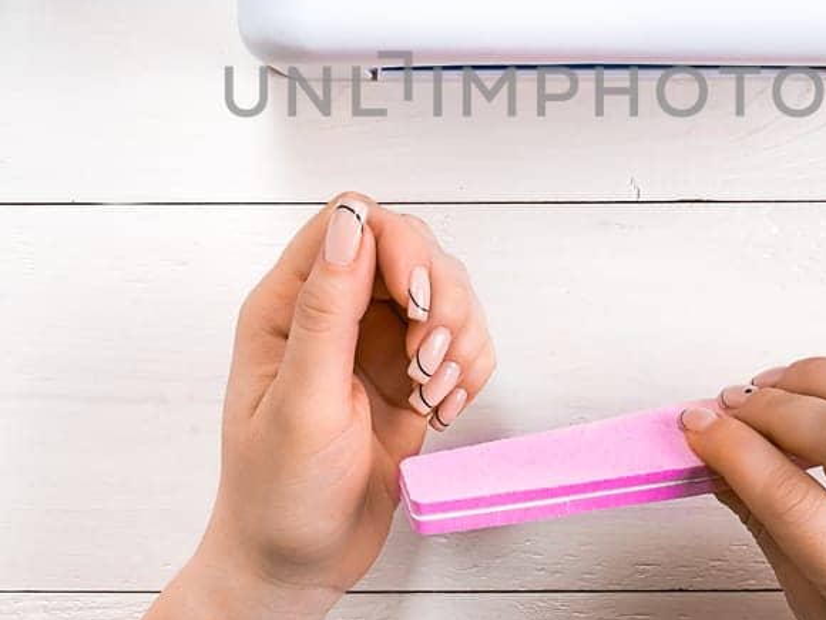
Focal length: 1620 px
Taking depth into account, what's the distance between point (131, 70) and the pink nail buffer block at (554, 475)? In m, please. about 0.174 m
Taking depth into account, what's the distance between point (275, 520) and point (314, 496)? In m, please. about 0.013 m
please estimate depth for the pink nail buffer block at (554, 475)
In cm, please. about 40.7 cm
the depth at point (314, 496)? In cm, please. about 40.6 cm
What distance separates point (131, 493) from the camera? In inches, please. about 18.5 in
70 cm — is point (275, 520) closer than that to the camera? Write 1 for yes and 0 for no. 1
